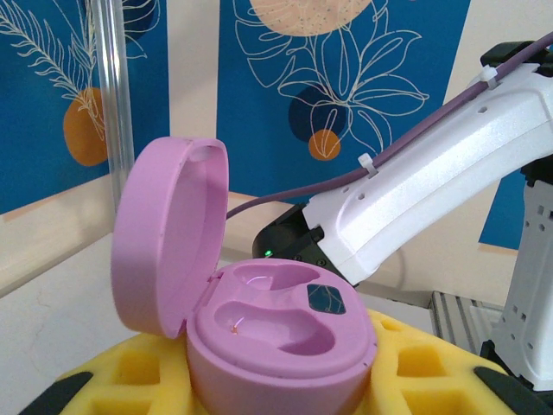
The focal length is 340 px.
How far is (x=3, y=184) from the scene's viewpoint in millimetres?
554

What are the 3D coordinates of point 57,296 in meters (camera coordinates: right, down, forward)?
(-0.376, 0.152, 0.576)

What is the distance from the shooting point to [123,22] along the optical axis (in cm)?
68.0

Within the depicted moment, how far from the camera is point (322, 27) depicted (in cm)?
58.2

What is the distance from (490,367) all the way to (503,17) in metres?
0.623

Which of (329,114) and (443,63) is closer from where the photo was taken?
(443,63)

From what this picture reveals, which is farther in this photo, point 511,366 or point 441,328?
point 441,328

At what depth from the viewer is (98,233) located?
0.787 m

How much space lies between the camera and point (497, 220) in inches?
23.92

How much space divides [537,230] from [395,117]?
1.205ft

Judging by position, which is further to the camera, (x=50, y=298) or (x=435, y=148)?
(x=50, y=298)

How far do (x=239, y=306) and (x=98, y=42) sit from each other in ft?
2.549

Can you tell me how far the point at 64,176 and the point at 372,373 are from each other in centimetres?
75.1

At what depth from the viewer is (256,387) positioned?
5.5 cm

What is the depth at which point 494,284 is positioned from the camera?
64.9 centimetres

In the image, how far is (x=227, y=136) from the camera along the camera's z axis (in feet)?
2.314

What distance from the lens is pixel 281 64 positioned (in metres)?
0.623

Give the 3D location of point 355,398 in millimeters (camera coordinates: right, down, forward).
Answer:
(14, 35, 62)

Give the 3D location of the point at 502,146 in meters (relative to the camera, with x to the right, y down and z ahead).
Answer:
(0.141, -0.038, 0.211)

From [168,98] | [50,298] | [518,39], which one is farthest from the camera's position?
[168,98]

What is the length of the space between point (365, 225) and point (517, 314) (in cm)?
20.6

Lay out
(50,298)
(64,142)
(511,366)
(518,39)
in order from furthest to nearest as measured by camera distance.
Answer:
(64,142), (50,298), (518,39), (511,366)

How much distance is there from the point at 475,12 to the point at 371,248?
494 millimetres
